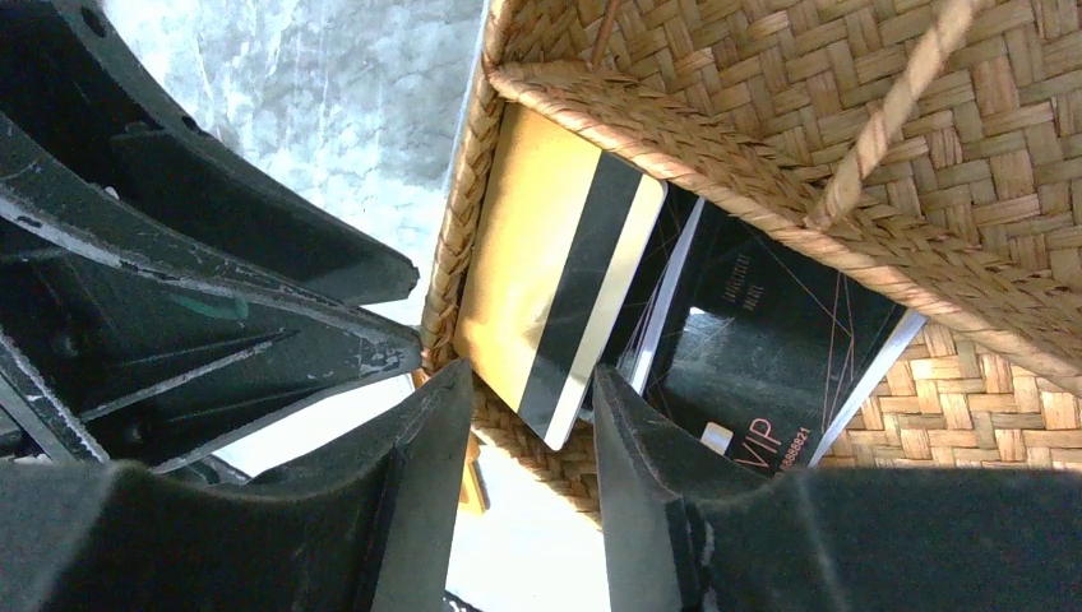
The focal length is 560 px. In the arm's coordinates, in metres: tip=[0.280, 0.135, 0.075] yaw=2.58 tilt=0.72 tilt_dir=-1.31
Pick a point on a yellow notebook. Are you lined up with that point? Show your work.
Yellow notebook: at (573, 204)
Going straight down, the gripper lands at: (547, 360)
Gap right in the image ≈ 0.006 m
Gap up in the image ≈ 0.044 m
Image right, in the arm's axes = (cos(yaw), sin(yaw)) = (cos(2.58), sin(2.58)) = (-0.846, 0.533)
Image up, in the arm's axes = (-sin(yaw), cos(yaw)) = (-0.533, -0.846)
Move = gap right × image right + gap up × image up = 0.006 × (-0.846, 0.533) + 0.044 × (-0.533, -0.846) = (-0.029, -0.034) m
New position = tip + move = (0.280, 0.135) + (-0.029, -0.034) = (0.251, 0.101) m
Distance to move = √((-0.029)² + (-0.034)²) = 0.045 m
Lined up (within 0.02 m)? 0.045 ≥ 0.02, so no
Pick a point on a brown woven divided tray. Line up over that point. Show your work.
Brown woven divided tray: at (801, 120)
Going straight down, the gripper lands at: (547, 360)
Gap right in the image ≈ 0.048 m
Gap up in the image ≈ 0.063 m
Image right, in the arm's axes = (cos(yaw), sin(yaw)) = (cos(2.58), sin(2.58)) = (-0.846, 0.533)
Image up, in the arm's axes = (-sin(yaw), cos(yaw)) = (-0.533, -0.846)
Move = gap right × image right + gap up × image up = 0.048 × (-0.846, 0.533) + 0.063 × (-0.533, -0.846) = (-0.074, -0.028) m
New position = tip + move = (0.280, 0.135) + (-0.074, -0.028) = (0.206, 0.107) m
Distance to move = √((-0.074)² + (-0.028)²) = 0.079 m
Already lined up (within 0.02 m)? 0.079 ≥ 0.02, so no
